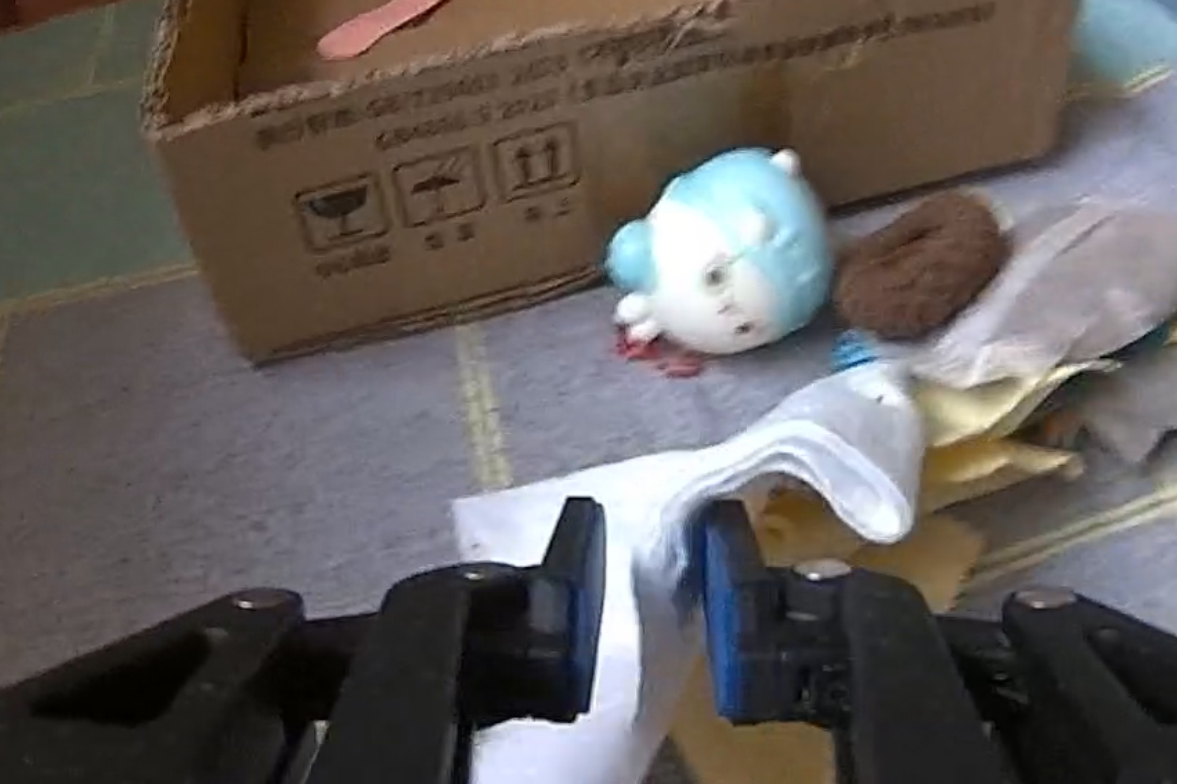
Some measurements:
Looking through the camera, the pink strip @ <390, 18> is about 35.4 centimetres away.
A grasp on the light blue plush toy @ <732, 268> requires a jaw opening of about 5.2 centimetres.
Measured point to point, the cardboard box @ <668, 138> and the pink strip @ <390, 18> are 15.2 centimetres apart.
The light blue plush toy @ <732, 268> has a depth from the camera of 23.1 centimetres.
